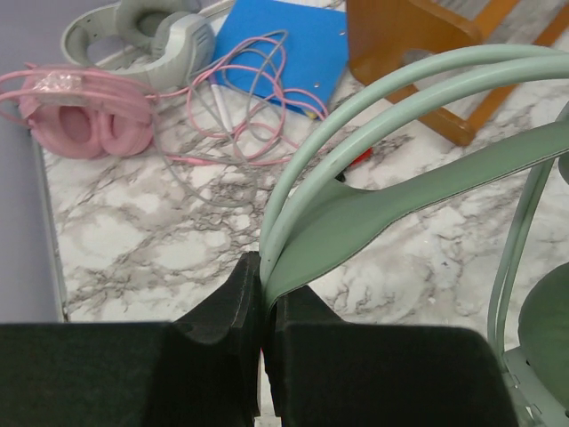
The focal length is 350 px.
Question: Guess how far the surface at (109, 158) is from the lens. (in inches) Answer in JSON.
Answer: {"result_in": 22}

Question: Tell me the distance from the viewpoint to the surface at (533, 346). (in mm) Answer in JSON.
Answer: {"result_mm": 175}

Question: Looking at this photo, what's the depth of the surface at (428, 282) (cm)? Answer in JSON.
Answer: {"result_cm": 42}

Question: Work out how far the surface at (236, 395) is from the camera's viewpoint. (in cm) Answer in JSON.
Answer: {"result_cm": 6}

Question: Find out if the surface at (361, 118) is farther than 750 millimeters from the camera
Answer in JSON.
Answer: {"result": false}

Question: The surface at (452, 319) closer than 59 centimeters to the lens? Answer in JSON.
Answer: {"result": true}

